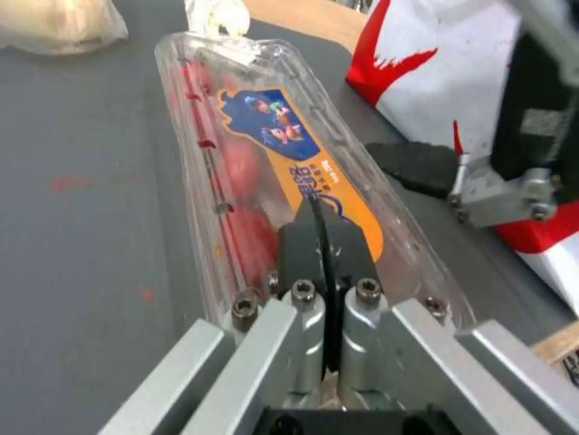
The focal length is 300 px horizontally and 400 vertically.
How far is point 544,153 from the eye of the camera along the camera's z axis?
4.89 inches

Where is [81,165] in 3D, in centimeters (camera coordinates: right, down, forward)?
(-10.6, -2.1, 15.1)

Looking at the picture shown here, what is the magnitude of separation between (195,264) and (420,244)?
15.4cm

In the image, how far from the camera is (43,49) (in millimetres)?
187

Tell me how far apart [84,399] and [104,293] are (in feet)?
0.10

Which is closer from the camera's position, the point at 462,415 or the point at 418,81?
the point at 462,415

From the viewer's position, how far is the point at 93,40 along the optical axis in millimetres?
210

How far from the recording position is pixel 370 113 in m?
0.33

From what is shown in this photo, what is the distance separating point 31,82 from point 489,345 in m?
0.24

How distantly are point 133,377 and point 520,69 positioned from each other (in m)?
0.17

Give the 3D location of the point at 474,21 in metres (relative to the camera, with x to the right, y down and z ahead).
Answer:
(0.134, -0.107, 0.210)

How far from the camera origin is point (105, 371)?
10.2 cm

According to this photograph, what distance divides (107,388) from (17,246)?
61 mm

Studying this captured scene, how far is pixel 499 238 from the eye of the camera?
0.817 ft

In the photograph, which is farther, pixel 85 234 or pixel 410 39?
pixel 410 39

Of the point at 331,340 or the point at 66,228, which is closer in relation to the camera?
the point at 331,340

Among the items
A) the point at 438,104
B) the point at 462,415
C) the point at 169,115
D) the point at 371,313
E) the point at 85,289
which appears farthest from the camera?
the point at 438,104

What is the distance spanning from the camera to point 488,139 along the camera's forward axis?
22.2cm

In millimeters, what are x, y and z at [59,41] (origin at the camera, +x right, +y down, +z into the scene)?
(-150, -87, 191)

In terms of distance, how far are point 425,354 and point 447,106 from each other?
0.732 feet

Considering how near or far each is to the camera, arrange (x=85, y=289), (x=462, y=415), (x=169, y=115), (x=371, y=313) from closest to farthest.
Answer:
(x=462, y=415) < (x=371, y=313) < (x=85, y=289) < (x=169, y=115)

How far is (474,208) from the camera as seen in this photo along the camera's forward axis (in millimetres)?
158

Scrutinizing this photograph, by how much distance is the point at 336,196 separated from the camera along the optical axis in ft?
0.49
